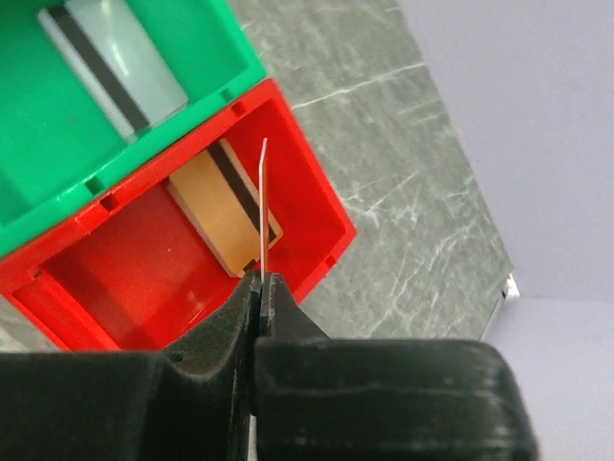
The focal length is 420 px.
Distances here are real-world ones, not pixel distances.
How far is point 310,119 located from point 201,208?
0.144 m

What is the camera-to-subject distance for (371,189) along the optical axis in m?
0.426

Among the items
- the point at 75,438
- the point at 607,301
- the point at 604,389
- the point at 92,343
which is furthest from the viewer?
the point at 607,301

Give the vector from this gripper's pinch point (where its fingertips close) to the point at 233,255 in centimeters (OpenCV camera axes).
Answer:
(-3.9, 0.0, 15.2)

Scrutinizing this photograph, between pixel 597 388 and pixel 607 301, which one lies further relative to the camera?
pixel 607 301

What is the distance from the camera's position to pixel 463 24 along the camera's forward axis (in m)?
0.453

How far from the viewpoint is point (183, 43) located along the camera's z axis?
25.7cm

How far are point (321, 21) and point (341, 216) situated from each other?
0.703ft

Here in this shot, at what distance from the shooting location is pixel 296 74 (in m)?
0.365

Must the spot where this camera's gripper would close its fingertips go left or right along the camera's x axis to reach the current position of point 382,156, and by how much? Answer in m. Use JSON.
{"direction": "right", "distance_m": 0.093}

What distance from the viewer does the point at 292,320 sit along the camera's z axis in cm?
9.4

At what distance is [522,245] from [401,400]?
0.632m

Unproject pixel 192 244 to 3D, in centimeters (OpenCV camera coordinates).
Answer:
(-8.2, 1.0, 29.1)

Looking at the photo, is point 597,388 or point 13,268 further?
point 597,388

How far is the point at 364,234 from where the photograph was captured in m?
0.414

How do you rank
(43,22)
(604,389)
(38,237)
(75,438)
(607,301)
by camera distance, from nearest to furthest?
(75,438) → (38,237) → (43,22) → (604,389) → (607,301)

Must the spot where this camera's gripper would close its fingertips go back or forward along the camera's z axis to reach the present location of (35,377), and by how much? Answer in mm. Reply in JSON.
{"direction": "back", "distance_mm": 118}

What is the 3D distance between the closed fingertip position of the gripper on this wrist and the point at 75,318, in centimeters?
11.7

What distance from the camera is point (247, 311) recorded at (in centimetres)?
10.0

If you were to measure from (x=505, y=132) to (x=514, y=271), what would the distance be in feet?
0.747

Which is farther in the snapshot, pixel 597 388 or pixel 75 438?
pixel 597 388

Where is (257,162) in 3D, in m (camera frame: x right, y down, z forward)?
(-0.035, -0.048, 0.293)

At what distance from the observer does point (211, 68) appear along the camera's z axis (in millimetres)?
258

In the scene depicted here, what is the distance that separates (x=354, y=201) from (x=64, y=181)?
25.5 centimetres

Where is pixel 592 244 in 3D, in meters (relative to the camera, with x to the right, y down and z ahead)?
(0.351, 0.017, 0.530)

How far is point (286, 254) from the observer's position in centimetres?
30.6

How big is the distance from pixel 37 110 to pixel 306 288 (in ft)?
0.625
